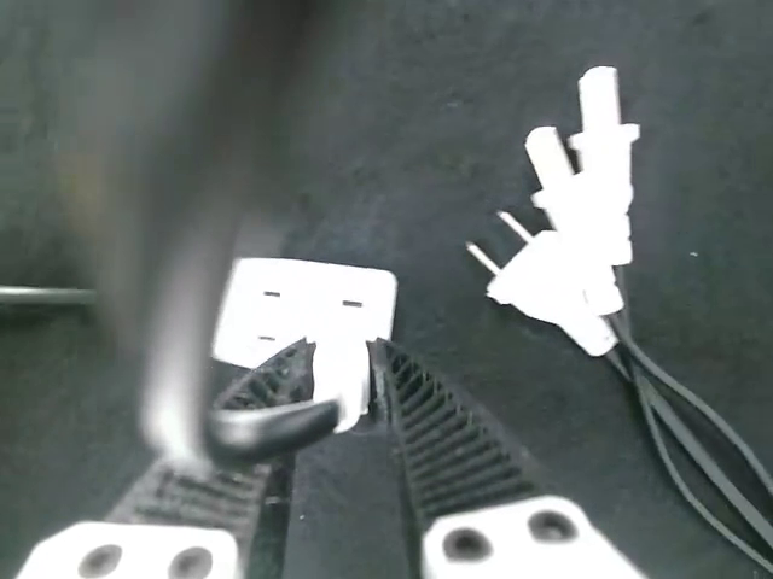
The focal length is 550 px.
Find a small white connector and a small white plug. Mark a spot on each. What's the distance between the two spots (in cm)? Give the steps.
Small white connector: at (570, 202), depth ≈ 15.1 cm
Small white plug: at (538, 282), depth ≈ 16.1 cm
Difference in the image plane ≈ 2.3 cm
Depth difference = 16.1 - 15.1 = 1.0 cm
Straight-line distance = √(difference in the image plane² + depth difference²) = √(2.3² + 1.0²) = 2.5 cm
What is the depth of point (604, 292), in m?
0.155
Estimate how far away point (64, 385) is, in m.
0.168
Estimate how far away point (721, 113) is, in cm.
16.1
